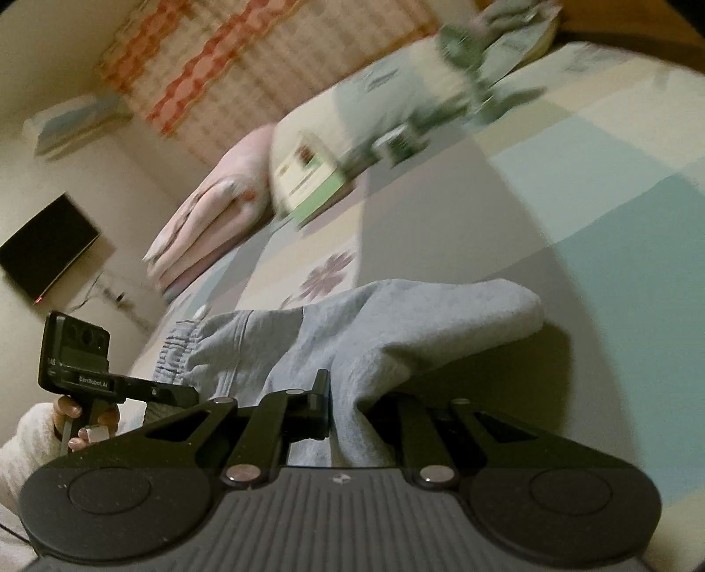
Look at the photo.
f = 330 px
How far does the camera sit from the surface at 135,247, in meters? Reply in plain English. Measured from the camera, the surface at 135,247 is 2.019 m away.
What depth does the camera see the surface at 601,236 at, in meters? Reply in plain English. From the viewpoint of this photo, the surface at 601,236 is 0.216 m away.
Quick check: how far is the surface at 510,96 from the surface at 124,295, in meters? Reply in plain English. Between the surface at 510,96 and the surface at 124,295, the distance is 2.238 m.
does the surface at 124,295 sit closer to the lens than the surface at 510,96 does No
